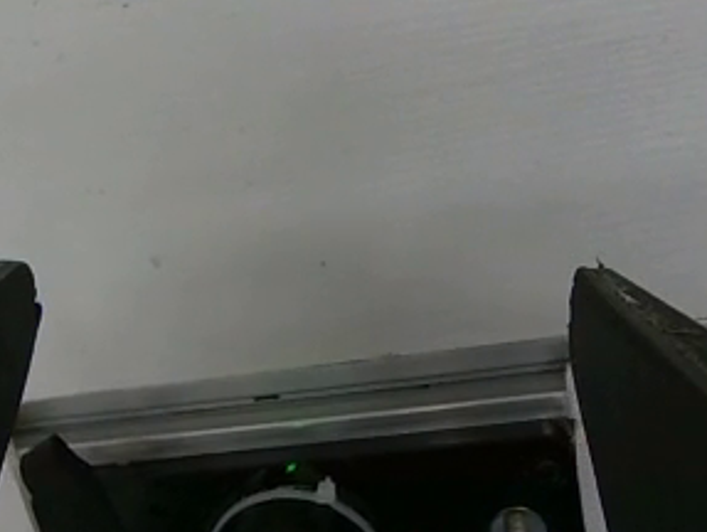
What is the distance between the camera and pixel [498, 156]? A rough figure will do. 12 in.
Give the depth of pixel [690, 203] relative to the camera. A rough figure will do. 12 in.
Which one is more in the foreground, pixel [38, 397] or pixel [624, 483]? Pixel [624, 483].
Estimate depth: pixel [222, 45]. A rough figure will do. 12 in.
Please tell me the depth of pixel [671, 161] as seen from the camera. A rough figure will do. 12 in.
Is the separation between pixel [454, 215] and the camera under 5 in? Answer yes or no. No.
